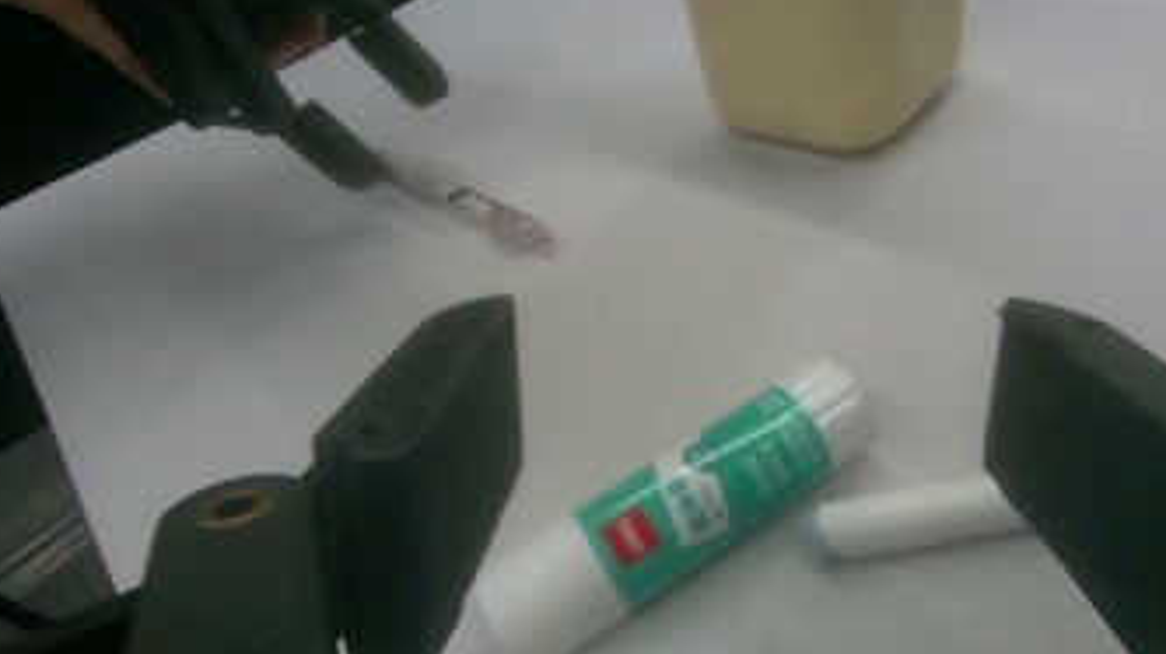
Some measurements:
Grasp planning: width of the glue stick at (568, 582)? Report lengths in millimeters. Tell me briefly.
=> The glue stick at (568, 582) has a width of 25 millimeters.
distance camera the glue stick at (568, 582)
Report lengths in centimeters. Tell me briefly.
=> The depth of the glue stick at (568, 582) is 15.9 centimeters.
